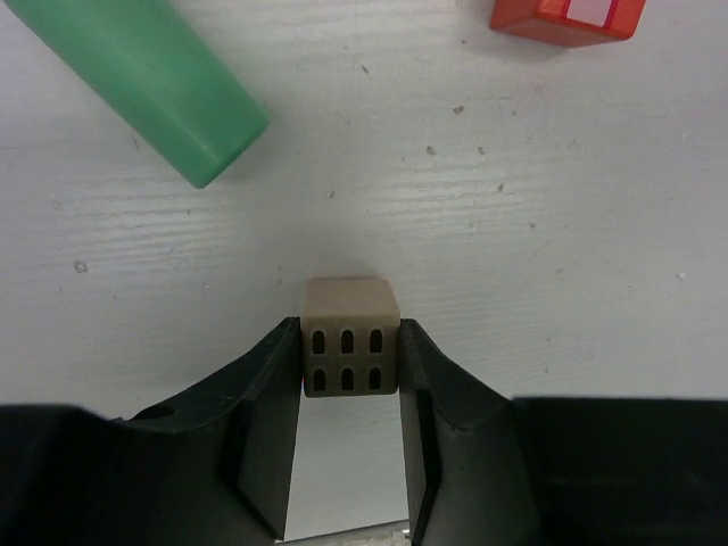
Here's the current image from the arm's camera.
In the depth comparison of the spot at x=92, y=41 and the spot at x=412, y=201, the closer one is the spot at x=92, y=41.
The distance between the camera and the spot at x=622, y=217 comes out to 171mm.
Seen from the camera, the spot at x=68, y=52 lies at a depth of 100mm.
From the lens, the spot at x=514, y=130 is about 151mm away.
